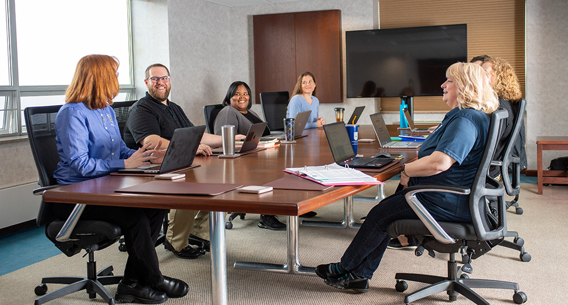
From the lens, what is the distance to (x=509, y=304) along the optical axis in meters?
2.48

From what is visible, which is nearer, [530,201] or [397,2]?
[530,201]

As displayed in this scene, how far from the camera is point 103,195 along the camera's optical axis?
74.0 inches

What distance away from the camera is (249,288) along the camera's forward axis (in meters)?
2.78

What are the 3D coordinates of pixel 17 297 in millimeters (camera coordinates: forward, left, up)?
(2688, 1421, -774)

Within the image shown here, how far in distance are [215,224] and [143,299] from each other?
2.60 ft

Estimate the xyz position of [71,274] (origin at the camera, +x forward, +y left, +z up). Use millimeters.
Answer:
(3018, 1276, -732)

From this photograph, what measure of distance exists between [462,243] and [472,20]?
4.69m

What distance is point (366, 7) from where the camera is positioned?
20.8 ft

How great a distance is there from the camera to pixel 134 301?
256 centimetres

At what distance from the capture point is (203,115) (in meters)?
6.29

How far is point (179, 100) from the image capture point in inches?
228

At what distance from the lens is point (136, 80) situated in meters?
5.70

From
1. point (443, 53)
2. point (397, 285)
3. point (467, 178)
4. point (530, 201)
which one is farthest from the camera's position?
point (443, 53)

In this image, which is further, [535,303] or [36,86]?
[36,86]

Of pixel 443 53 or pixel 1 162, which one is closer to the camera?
pixel 1 162

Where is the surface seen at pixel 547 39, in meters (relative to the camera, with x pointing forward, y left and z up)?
(5.83, -3.05, 1.31)

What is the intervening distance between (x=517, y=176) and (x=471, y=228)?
1403 mm

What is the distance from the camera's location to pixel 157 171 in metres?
2.29

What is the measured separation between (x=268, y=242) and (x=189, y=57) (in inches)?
122

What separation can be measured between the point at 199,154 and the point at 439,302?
1.53 metres

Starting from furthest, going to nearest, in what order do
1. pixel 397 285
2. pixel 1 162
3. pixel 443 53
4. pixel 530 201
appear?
pixel 443 53 → pixel 530 201 → pixel 1 162 → pixel 397 285

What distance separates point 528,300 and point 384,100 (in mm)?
4300
